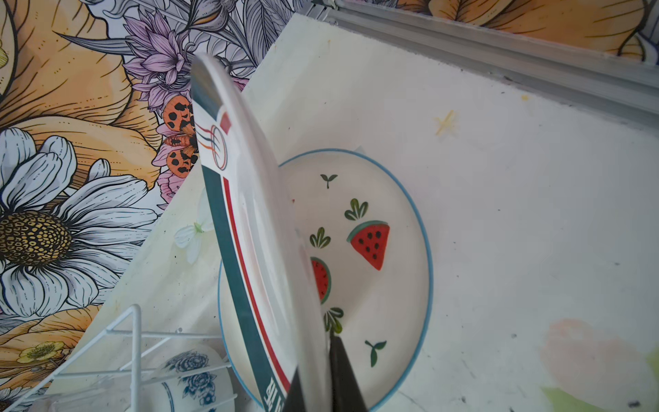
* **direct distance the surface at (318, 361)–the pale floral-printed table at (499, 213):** 16 centimetres
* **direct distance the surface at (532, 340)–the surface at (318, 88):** 30 centimetres
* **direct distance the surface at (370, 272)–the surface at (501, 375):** 10 centimetres
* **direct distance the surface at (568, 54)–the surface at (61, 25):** 52 centimetres
